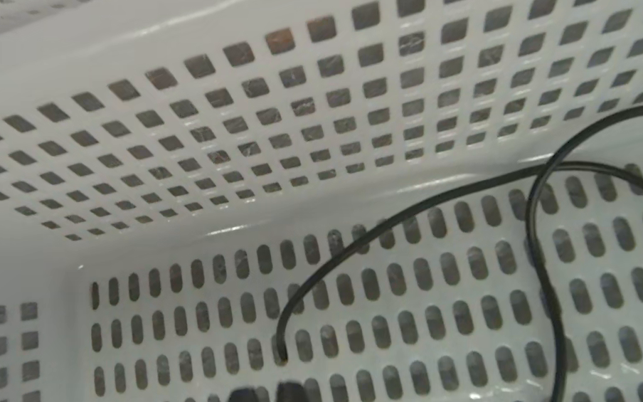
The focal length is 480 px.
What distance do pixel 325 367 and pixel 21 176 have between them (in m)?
0.121

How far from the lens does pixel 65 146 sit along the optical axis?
130 mm

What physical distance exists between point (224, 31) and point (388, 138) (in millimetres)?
73

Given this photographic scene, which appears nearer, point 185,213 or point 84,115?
point 84,115

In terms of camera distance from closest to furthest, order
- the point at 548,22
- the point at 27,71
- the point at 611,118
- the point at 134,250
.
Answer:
the point at 27,71 → the point at 548,22 → the point at 611,118 → the point at 134,250

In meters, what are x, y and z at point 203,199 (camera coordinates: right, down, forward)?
(-0.044, -0.001, 0.175)

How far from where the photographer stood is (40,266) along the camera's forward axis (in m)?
0.183

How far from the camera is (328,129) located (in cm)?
14.9

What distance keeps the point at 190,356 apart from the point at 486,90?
13.9 centimetres

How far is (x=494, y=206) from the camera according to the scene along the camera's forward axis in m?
0.183

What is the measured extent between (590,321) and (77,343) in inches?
7.47

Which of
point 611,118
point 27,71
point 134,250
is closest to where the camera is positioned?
point 27,71

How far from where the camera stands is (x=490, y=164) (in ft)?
0.599

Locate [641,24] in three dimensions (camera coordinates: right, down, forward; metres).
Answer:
(0.082, -0.044, 0.133)

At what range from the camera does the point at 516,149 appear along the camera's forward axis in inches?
7.07

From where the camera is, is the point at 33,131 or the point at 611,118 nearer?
the point at 33,131

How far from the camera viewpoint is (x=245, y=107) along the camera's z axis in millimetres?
132

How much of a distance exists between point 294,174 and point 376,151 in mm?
29

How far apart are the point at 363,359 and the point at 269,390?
0.118 feet

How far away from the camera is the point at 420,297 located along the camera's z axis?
0.598 feet

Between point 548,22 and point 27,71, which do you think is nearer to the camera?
point 27,71

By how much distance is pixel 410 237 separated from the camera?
188mm

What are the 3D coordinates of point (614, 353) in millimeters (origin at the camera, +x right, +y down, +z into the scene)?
(92, 44, 174)
